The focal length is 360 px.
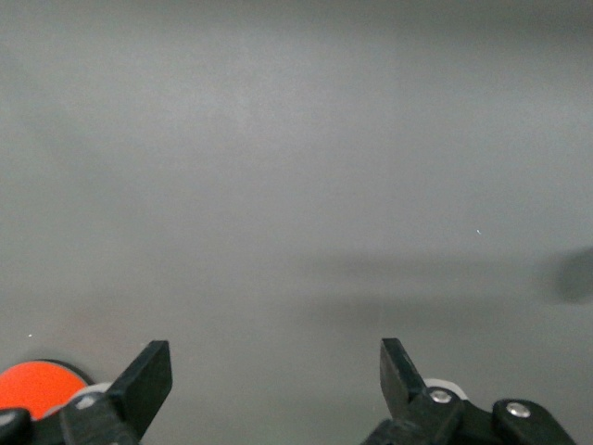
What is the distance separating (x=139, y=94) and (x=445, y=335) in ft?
1.91

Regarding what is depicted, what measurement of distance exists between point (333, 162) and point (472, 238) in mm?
234

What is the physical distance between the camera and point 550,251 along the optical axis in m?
0.53

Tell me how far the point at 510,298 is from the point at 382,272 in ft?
0.65

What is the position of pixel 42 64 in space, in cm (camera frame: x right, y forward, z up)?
(-36.8, 51.0, 23.2)

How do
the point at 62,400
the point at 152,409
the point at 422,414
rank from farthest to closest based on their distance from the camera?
the point at 62,400
the point at 152,409
the point at 422,414

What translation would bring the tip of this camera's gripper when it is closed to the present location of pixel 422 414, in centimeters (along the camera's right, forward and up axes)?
(4.4, -6.7, 1.1)

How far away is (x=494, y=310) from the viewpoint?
1.786ft

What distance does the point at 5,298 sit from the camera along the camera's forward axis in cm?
57.2

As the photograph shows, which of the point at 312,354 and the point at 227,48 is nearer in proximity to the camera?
the point at 227,48

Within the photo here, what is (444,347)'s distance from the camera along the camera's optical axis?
557mm

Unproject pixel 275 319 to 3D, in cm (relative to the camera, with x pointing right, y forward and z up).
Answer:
(-3.7, 56.0, -14.5)

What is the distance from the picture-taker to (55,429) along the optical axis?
0.333 ft

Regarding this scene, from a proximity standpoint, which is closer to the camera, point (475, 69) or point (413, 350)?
point (475, 69)

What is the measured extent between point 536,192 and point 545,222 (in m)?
0.05

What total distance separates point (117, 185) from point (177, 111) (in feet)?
0.47

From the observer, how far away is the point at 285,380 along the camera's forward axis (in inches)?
22.71

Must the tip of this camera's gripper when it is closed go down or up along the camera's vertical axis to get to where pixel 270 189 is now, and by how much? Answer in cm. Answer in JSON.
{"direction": "up", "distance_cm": 11.6}

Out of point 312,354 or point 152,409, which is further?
point 312,354

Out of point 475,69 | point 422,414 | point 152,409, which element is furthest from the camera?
point 475,69

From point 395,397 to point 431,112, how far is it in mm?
458

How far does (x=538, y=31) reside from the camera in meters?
0.48

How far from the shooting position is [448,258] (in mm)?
534

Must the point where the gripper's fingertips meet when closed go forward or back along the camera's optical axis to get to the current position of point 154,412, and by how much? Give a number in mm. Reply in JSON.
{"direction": "back", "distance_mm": 32}

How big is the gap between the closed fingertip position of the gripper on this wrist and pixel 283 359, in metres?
0.43

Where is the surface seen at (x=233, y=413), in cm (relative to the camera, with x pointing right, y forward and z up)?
(-10.8, 59.1, -30.9)

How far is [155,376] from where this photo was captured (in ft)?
0.45
